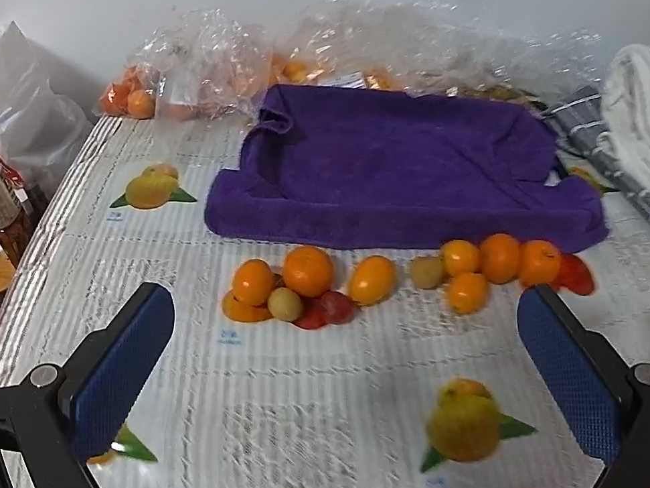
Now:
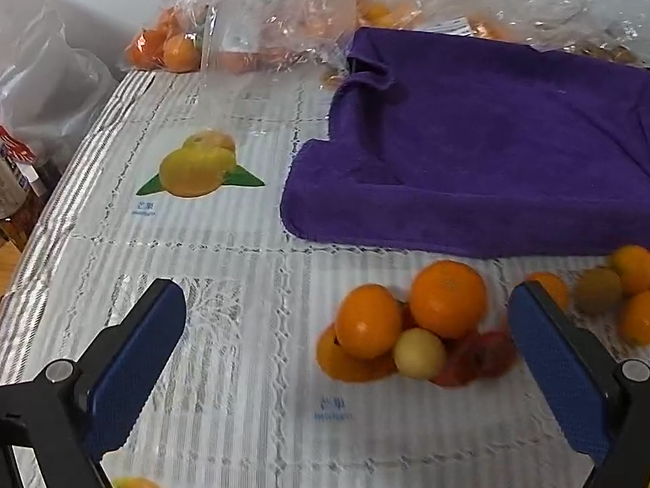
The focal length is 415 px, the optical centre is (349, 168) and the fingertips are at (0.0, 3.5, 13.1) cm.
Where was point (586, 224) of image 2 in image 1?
[425, 226]
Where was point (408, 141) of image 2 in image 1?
[299, 170]
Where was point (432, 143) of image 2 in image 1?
[316, 171]
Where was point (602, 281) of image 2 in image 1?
[428, 265]
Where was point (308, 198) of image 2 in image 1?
[220, 208]
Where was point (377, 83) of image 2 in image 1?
[278, 129]
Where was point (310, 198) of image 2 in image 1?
[222, 208]
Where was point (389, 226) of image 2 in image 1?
[274, 226]
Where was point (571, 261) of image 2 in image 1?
[413, 252]
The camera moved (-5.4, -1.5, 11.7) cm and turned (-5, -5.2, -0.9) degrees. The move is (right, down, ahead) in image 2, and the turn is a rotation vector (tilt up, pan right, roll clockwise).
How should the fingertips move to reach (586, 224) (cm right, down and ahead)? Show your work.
Same point in image 1: (425, 226)
Lens distortion: too large to triangulate
Depth by eye ≈ 21.8 cm
Right of the camera ≈ 14.2 cm
Down from the camera ≈ 3.4 cm
Offset = (right, down, depth) − fingertips = (14.2, 3.4, 21.8) − (0.0, 3.5, 13.1) = (14.2, -0.1, 8.7) cm
Between the fingers? no
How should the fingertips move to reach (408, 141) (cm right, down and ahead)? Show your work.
Same point in image 1: (299, 170)
Lens distortion: small
Corrected for the turn = (299, 170) rotated by (5, 5.2, 0.9) degrees = (337, 133)
Parallax in x = 337 − 408 = -71 px
Pixels from centre = 337 − 349 = -12 px
Depth = (focal length × move right − pixels from centre × move ahead) ÷ parallax = (415 × (-5.4) − (-12) × 11.7) ÷ (-71) = (-2241 − (-140.4)) ÷ (-71) = -2100.6 ÷ (-71) = 29.6 cm
Right of the camera = (x − centre x) × depth ÷ focal length = (408 − 349) × 29.6 ÷ 415 = 4.2 cm
Down from the camera = (y − centre y) × depth ÷ focal length = (141 − 168) × 29.6 ÷ 415 = -1.9 cm
Offset = (right, down, depth) − fingertips = (4.2, -1.9, 29.6) − (0.0, 3.5, 13.1) = (4.2, -5.4, 16.5) cm
Between the fingers? no
